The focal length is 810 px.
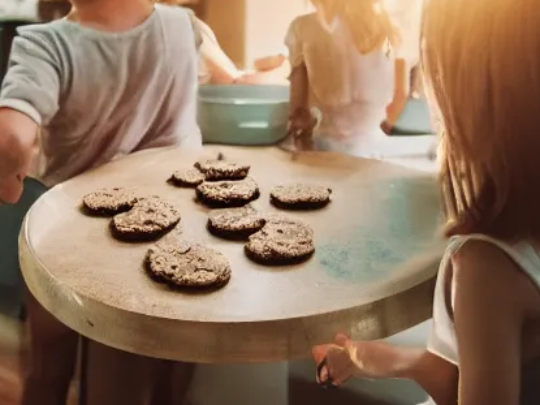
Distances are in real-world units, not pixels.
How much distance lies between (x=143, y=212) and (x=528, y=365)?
1.50 feet

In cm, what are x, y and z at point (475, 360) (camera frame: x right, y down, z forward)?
(15, 11, 59)

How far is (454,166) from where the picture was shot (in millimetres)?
640

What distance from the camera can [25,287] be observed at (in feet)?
3.58

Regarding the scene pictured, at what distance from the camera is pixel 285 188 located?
1027 millimetres

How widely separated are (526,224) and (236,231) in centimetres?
36

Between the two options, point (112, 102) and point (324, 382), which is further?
point (112, 102)

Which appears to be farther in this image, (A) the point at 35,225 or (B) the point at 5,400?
(B) the point at 5,400

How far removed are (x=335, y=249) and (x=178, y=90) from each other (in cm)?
40

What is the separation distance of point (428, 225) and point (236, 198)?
0.23 metres

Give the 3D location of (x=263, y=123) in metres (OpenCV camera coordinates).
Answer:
(-0.01, -0.13, 1.34)

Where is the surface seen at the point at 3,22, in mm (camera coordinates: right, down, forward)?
(-355, -239, 1067)

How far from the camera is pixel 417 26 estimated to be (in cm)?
63

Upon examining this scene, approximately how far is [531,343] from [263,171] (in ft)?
1.94

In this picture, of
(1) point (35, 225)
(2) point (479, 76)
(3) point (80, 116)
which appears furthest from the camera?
(3) point (80, 116)

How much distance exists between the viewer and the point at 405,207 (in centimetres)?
101

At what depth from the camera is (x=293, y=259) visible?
826mm

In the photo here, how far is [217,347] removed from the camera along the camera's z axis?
70cm

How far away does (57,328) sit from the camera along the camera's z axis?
1.12 meters

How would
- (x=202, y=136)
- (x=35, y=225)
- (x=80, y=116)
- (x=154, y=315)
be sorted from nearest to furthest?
(x=154, y=315)
(x=35, y=225)
(x=80, y=116)
(x=202, y=136)

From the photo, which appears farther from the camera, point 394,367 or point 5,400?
point 5,400

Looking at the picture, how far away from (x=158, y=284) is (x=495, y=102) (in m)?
0.36

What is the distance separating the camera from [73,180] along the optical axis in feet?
3.48
